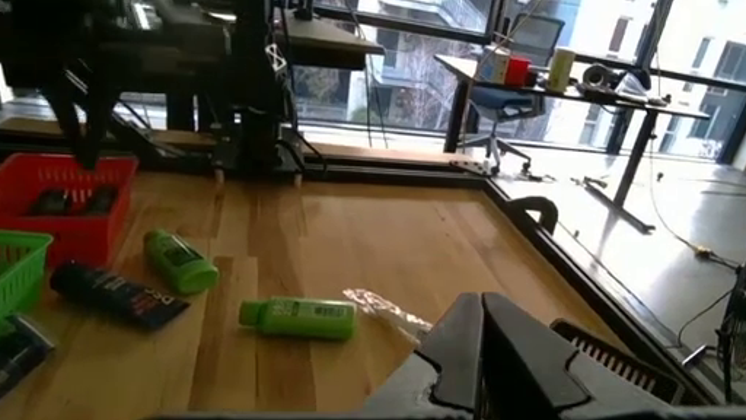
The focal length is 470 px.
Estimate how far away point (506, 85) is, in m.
2.453
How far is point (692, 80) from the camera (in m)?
4.438
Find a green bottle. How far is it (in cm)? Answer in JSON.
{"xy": [188, 271], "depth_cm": 42.4}
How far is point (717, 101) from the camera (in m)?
4.663
